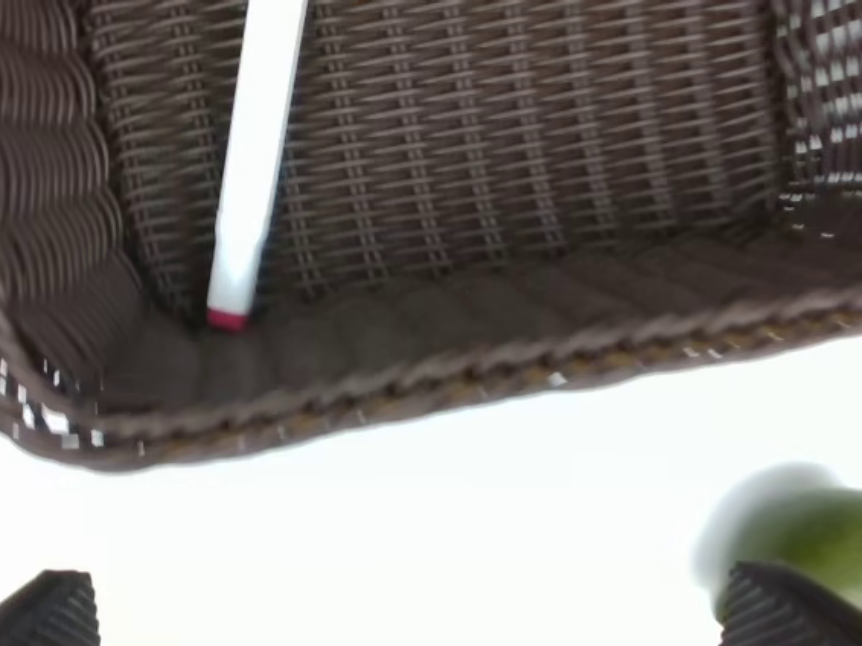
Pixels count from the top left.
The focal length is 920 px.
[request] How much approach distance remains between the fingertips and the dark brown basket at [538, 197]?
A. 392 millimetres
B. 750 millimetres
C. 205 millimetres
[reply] C. 205 millimetres
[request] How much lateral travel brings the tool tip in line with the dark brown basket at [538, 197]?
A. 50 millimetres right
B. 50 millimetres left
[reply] A. 50 millimetres right
